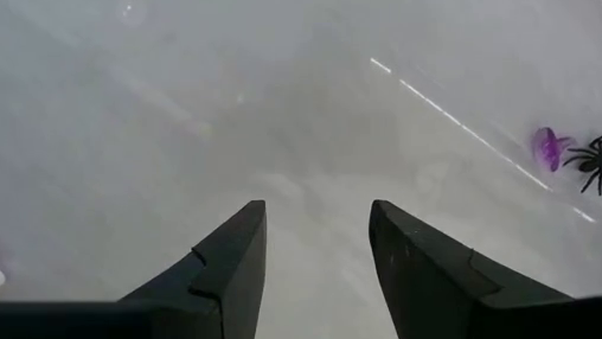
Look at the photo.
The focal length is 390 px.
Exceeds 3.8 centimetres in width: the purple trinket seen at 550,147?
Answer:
no
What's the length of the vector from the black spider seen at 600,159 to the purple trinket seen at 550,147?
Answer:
I get 2.9 centimetres.
